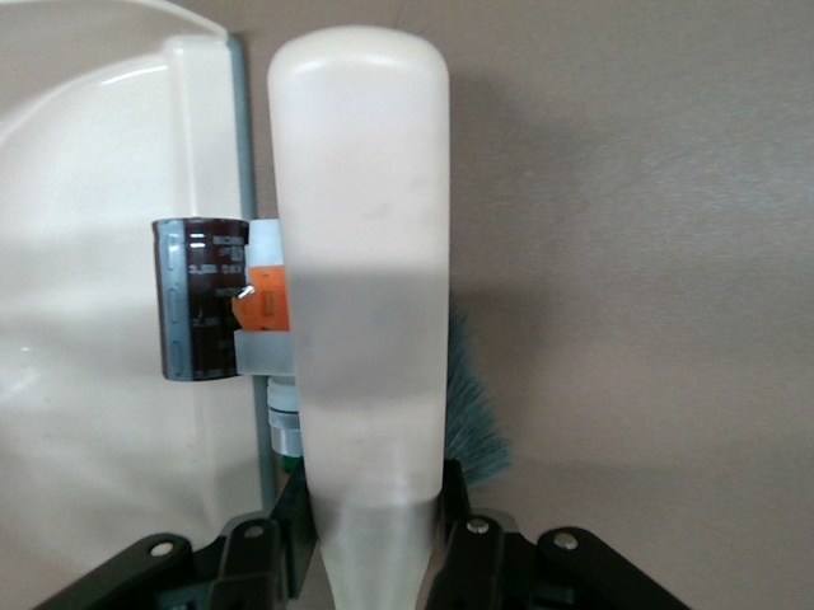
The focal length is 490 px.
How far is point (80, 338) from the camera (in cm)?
19.9
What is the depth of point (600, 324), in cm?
15.4
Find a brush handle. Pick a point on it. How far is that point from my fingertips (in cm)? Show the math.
Where the fingertips would meet: pixel (377, 486), depth ≈ 16.4 cm
Brush handle: pixel (358, 94), depth ≈ 10.0 cm
Ahead = object depth − fingertip depth = 10.0 − 16.4 = -6.4 cm
Right of the fingertips ≈ 0.0 cm
Down from the fingertips ≈ -10.3 cm
Total distance = √(ahead² + right² + down²) = √((-6.4)² + 0.0² + (-10.3)²) = 12.1 cm
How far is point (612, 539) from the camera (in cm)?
16.0
